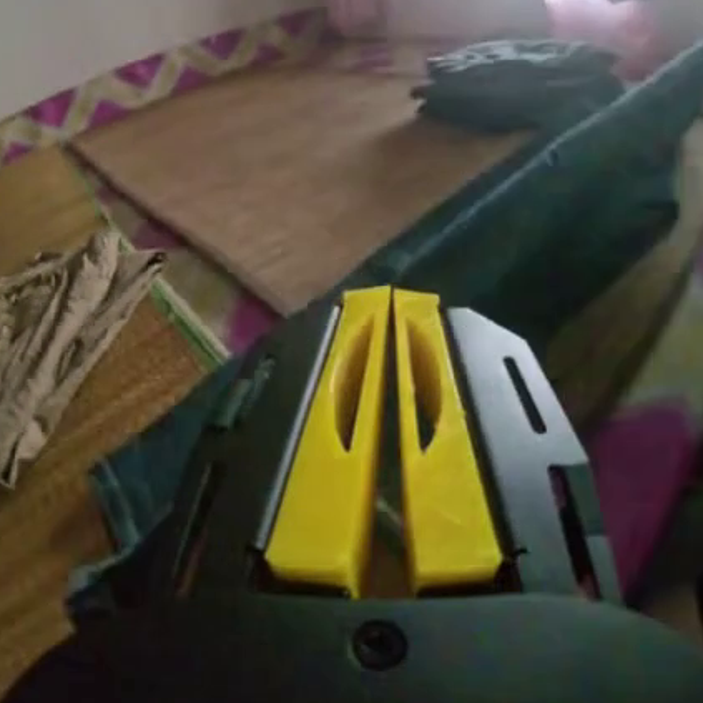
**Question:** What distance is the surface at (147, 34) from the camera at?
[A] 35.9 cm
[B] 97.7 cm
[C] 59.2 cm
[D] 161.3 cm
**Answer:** [D] 161.3 cm

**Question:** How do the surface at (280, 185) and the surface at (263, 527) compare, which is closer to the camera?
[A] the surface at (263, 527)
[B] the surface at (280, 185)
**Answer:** [A] the surface at (263, 527)

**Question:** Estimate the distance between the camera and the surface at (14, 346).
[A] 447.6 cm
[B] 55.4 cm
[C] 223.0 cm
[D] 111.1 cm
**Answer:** [B] 55.4 cm

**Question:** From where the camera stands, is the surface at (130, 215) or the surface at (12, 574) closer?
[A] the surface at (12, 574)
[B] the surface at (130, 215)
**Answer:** [A] the surface at (12, 574)

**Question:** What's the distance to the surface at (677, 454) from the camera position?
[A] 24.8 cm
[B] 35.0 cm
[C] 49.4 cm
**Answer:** [B] 35.0 cm

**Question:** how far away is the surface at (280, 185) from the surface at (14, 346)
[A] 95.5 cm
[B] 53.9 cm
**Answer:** [B] 53.9 cm

